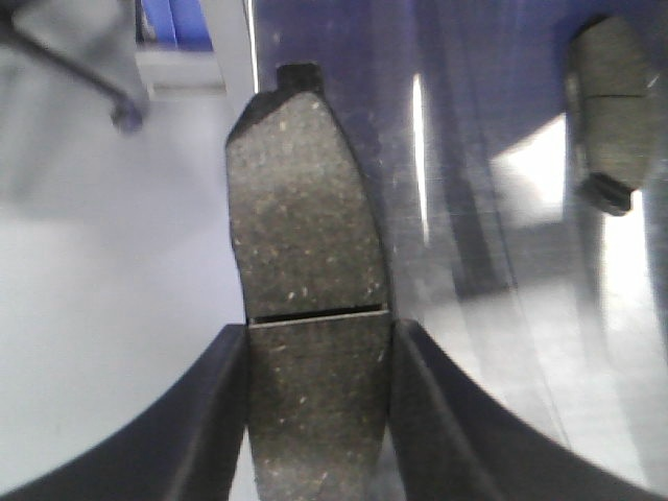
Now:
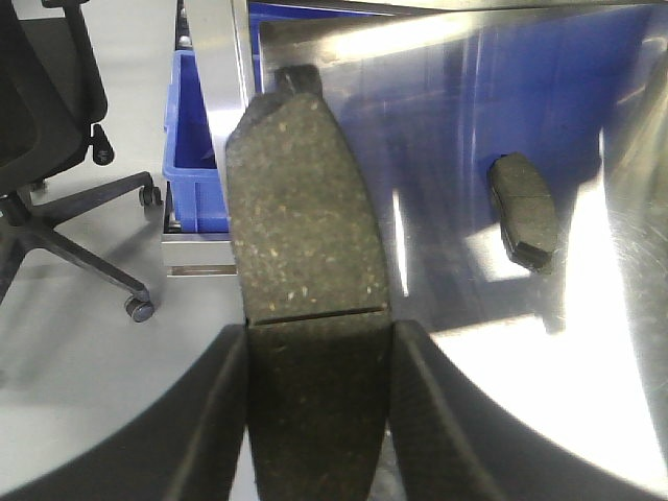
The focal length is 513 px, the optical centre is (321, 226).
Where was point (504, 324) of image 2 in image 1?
[549, 288]
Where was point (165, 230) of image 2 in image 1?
[138, 35]
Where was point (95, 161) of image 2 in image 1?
out of view
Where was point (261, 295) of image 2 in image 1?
moved
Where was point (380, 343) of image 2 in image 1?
moved
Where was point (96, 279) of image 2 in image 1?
[74, 83]
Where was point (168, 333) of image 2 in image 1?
[161, 146]
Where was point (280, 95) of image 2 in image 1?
moved
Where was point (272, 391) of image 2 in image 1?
moved
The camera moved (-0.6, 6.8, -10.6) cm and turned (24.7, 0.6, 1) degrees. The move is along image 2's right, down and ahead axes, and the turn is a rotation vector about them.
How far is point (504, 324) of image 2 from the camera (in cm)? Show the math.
Same point in image 1: (549, 288)
Lens distortion: small
With the camera's turn undone = (549, 288) rotated by (-24.7, -0.6, -1) degrees = (582, 535)
Shift in y = 535 - 324 = 211 px
Pixels from centre = 535 - 226 = 309 px
Depth = (focal length * move down - pixels from centre * move ahead) / shift = (513 * 6.8 - 309 * (-10.6)) / 211 = (3488.4 - (-3275.4)) / 211 = 6763.8 / 211 = 32.1 cm
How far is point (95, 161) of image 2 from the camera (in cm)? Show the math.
Same point in image 1: out of view, so can't triangulate
Depth ≈ 105.7 cm
